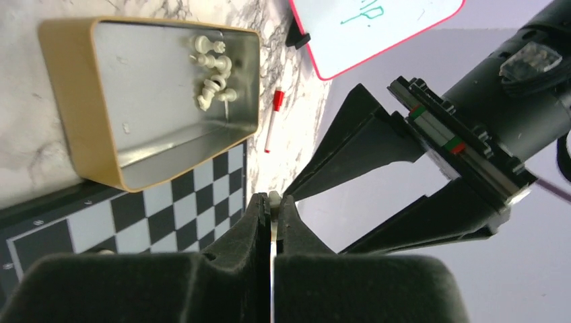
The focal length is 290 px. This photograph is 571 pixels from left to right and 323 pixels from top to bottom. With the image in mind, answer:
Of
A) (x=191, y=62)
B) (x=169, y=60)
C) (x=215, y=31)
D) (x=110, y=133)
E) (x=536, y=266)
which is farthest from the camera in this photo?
(x=536, y=266)

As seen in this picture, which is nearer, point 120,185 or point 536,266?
point 120,185

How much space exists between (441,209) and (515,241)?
0.578 m

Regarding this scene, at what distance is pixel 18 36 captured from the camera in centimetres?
17.2

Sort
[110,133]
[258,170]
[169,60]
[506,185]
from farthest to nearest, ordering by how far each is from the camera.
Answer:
[258,170] > [169,60] > [110,133] > [506,185]

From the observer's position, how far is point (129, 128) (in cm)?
24.8

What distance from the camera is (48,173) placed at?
0.200 metres

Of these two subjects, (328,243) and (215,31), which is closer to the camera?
(215,31)

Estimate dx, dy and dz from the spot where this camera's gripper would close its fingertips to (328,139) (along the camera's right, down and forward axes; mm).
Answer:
(29, -32, 19)

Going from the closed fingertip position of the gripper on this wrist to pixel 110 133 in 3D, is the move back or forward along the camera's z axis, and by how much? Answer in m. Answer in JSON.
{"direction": "forward", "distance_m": 0.033}

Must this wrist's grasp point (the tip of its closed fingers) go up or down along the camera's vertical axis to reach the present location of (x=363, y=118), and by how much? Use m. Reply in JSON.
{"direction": "up", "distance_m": 0.044}

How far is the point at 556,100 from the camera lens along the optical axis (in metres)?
0.135

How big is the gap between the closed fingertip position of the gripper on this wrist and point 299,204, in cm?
58.5

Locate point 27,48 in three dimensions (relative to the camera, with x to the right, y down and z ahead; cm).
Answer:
(-15.8, -7.0, 17.7)

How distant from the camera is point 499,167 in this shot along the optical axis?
0.124 metres

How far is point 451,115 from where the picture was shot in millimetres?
134

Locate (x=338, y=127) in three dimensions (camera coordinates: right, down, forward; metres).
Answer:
(0.029, -0.020, 0.167)

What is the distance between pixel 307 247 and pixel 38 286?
0.060 meters

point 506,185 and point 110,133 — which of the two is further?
point 110,133

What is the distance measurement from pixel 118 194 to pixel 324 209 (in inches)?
20.75

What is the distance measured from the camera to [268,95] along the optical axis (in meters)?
0.465

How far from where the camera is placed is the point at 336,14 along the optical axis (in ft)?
1.513

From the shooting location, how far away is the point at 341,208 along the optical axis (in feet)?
2.267

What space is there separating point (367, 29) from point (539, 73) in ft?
1.388

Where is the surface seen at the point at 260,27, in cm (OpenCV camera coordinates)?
(-3.8, -18.9, 40.7)

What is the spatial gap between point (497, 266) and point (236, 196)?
1.701 feet
